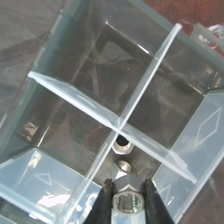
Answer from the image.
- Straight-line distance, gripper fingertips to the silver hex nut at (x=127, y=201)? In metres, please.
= 0.010
